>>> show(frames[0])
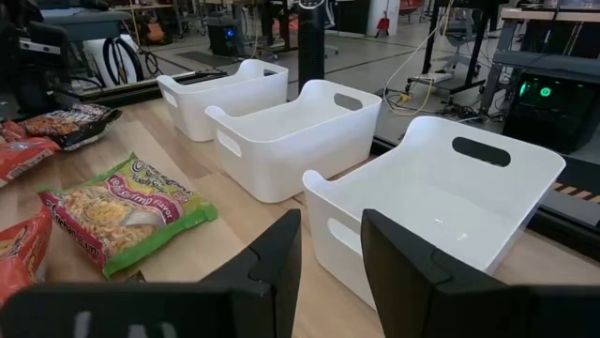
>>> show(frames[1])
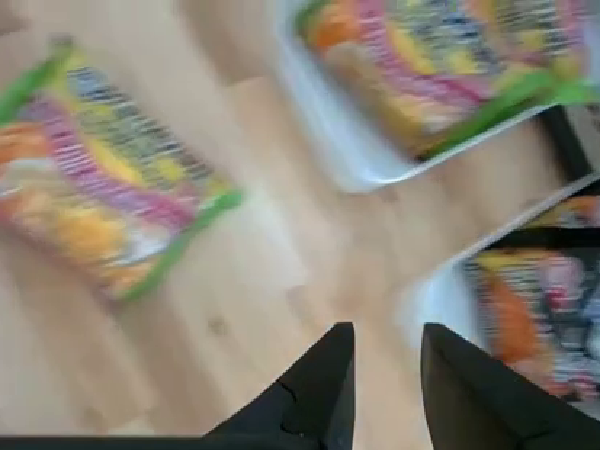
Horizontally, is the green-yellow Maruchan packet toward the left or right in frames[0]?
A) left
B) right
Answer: A)
